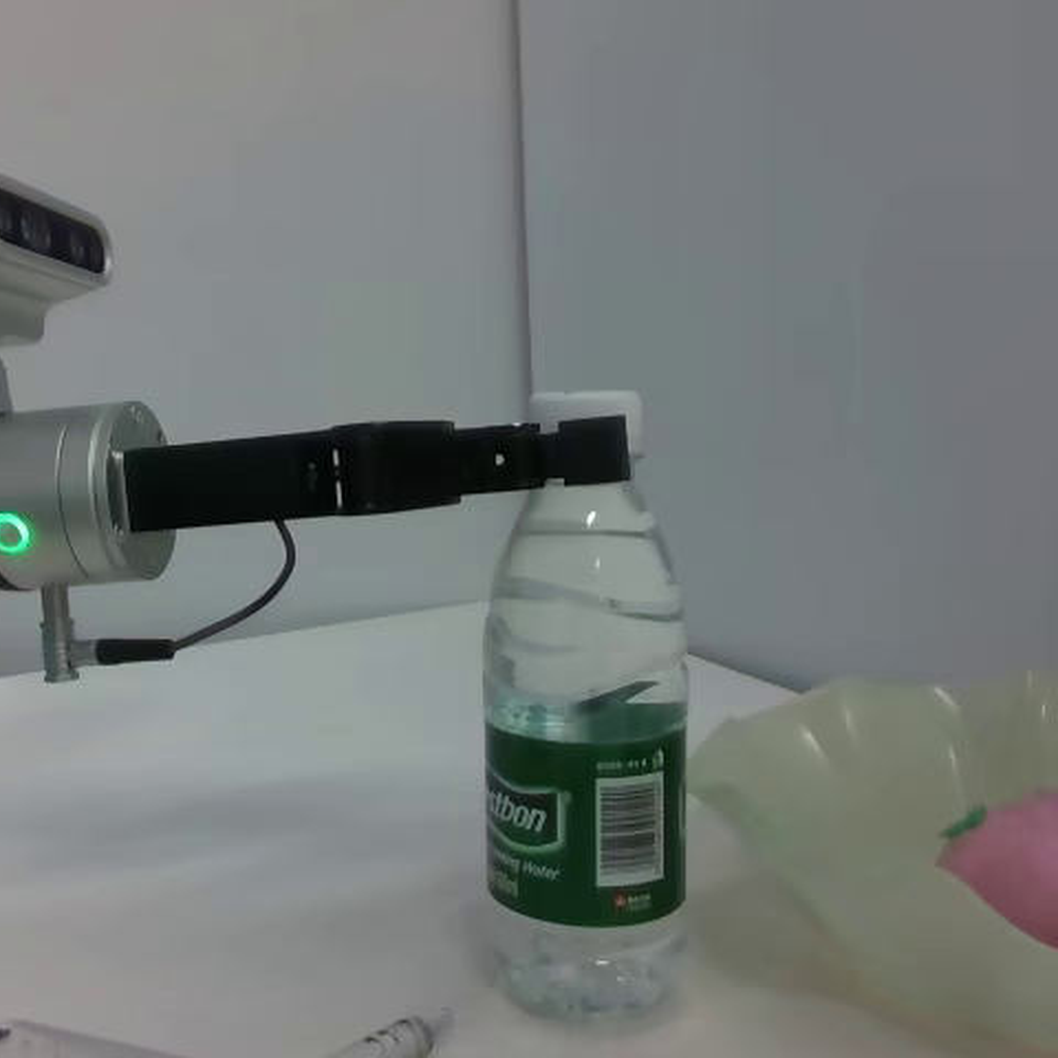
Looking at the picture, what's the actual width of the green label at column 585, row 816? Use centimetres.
I'd put it at 5.6 cm.
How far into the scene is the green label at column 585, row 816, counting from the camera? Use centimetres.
37.6 cm or so.
